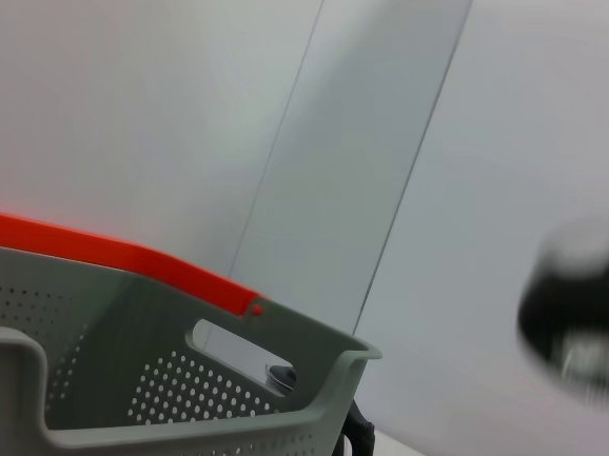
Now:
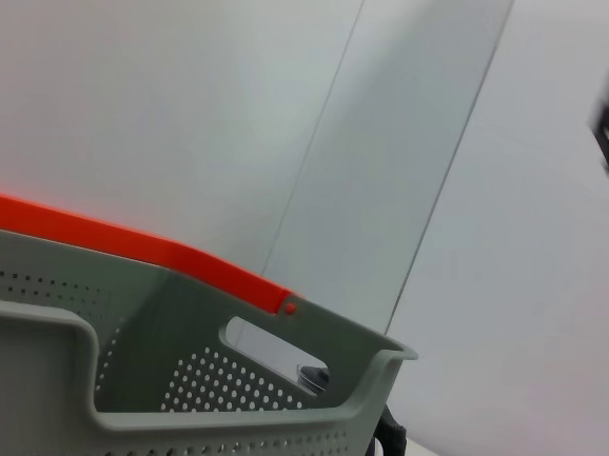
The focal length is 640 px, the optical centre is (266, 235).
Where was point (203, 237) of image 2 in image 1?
[168, 239]
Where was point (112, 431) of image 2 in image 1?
[65, 449]
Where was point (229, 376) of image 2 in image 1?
[196, 379]
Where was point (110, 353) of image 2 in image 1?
[74, 360]
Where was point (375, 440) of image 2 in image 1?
[344, 438]
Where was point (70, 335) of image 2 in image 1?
[17, 355]
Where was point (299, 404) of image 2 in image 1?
[267, 406]
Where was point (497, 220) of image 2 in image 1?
[462, 214]
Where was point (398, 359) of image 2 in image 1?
[362, 359]
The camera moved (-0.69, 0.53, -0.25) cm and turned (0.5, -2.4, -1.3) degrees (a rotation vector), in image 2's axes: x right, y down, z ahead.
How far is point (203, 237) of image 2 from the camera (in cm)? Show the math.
Match in image 1: (168, 239)
Lens distortion: small
Corrected for the turn = (168, 239) rotated by (-0.5, 2.4, 1.3) degrees = (195, 243)
Parallax in x = 195 − 203 = -8 px, too small to triangulate
Depth ≈ 62.1 cm
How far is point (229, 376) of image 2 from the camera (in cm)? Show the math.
Match in image 1: (196, 379)
Lens distortion: small
Corrected for the turn = (196, 379) rotated by (-0.5, 2.4, 1.3) degrees = (220, 383)
Parallax in x = 220 − 229 = -9 px, too small to triangulate
Depth ≈ 52.0 cm
